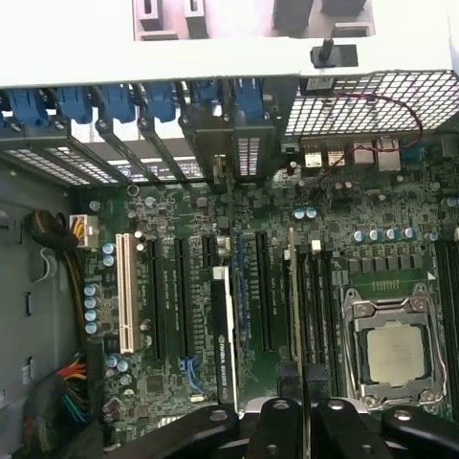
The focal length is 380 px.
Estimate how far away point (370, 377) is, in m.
0.286
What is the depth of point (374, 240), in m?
0.296
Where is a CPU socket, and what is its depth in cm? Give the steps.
Pixel: (396, 367)
Endpoints: (345, 353), (439, 346)
Apparent span = √((439 − 345)² + (353 − 346)²) = 94 px
Actual span ≈ 7.5 cm
Depth = focal length × actual span / apparent span = 380 × 7.5 / 94 = 30.3 cm
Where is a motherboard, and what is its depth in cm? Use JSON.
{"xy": [189, 253], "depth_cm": 29.0}
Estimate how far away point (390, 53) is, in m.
0.156
